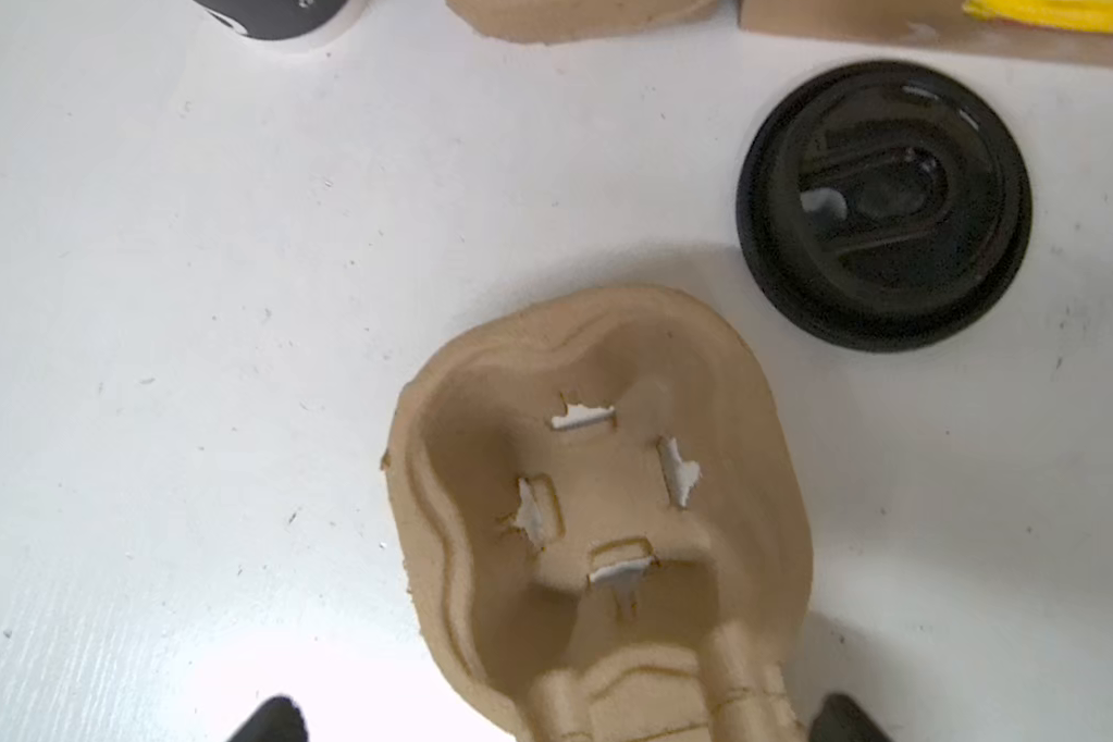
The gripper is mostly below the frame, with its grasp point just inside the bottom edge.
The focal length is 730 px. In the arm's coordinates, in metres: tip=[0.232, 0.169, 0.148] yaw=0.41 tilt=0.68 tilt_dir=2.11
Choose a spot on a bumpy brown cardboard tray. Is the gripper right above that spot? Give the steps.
Bumpy brown cardboard tray: pixel (603, 526)
Going straight down, the gripper lands at: (597, 588)
Offset right in the picture ≈ 0.002 m
Offset up in the picture ≈ 0.017 m
Picture right, in the arm's axes = (cos(yaw), sin(yaw)) = (cos(0.41), sin(0.41)) = (0.917, 0.399)
Picture up, in the arm's axes = (-sin(yaw), cos(yaw)) = (-0.399, 0.917)
Move = offset right * picture right + offset up * picture up = 0.002 * (0.917, 0.399) + 0.017 * (-0.399, 0.917) = (-0.005, 0.016) m
New position = tip + move = (0.232, 0.169) + (-0.005, 0.016) = (0.227, 0.185) m
Distance to move = sqrt((-0.005)^2 + 0.016^2) = 0.017 m
Lined up (within 0.02 m)? 0.017 < 0.02, so yes
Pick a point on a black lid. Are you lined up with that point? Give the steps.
Black lid: pixel (886, 205)
Going straight down, the gripper lands at: (597, 588)
Offset right in the picture ≈ 0.090 m
Offset up in the picture ≈ 0.106 m
Picture right, in the arm's axes = (cos(yaw), sin(yaw)) = (cos(0.41), sin(0.41)) = (0.917, 0.399)
Picture up, in the arm's axes = (-sin(yaw), cos(yaw)) = (-0.399, 0.917)
Move = offset right * picture right + offset up * picture up = 0.090 * (0.917, 0.399) + 0.106 * (-0.399, 0.917) = (0.040, 0.133) m
New position = tip + move = (0.232, 0.169) + (0.040, 0.133) = (0.272, 0.302) m
Distance to move = sqrt(0.040^2 + 0.133^2) = 0.139 m
Lined up (within 0.02 m)? 0.139 >= 0.02, so no
